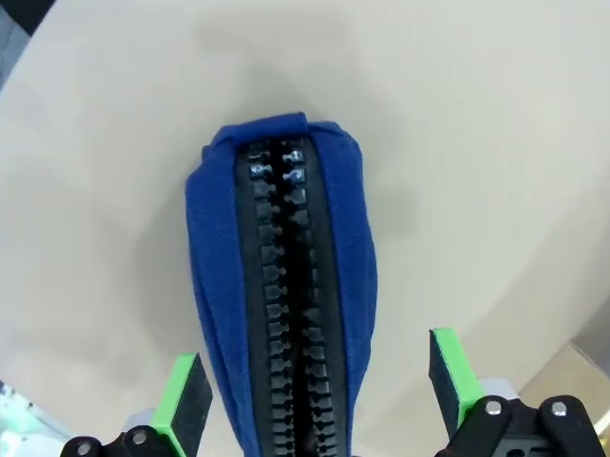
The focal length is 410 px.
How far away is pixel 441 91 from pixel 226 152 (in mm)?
143

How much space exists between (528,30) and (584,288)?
0.210 metres

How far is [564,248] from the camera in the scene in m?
0.270

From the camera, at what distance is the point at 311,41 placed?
213 millimetres

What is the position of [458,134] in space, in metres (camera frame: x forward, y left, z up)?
(0.237, -0.095, 0.058)

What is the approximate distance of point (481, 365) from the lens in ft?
0.970

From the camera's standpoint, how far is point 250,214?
0.499ft

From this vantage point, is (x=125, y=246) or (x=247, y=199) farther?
(x=125, y=246)

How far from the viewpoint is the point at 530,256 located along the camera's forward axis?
0.269 meters

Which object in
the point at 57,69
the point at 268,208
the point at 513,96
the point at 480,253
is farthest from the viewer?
the point at 480,253

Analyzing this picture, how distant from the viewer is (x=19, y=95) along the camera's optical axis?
20.4 cm

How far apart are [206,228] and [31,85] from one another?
0.546 feet

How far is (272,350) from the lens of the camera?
6.26 inches

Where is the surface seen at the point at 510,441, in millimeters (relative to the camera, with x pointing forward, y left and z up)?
(82, -50, -52)

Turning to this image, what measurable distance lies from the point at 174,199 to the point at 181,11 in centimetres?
10.9

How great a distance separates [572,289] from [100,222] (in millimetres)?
352

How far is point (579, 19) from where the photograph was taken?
21.7 centimetres

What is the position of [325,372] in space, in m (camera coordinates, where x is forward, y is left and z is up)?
(0.157, -0.008, -0.058)

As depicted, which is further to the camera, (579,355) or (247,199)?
(579,355)

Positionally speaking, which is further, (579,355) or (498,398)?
(579,355)

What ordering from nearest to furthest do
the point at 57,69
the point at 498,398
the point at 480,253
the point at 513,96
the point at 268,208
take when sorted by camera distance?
the point at 498,398, the point at 268,208, the point at 57,69, the point at 513,96, the point at 480,253

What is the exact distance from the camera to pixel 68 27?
0.195m

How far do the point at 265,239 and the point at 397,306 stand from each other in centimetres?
14.9
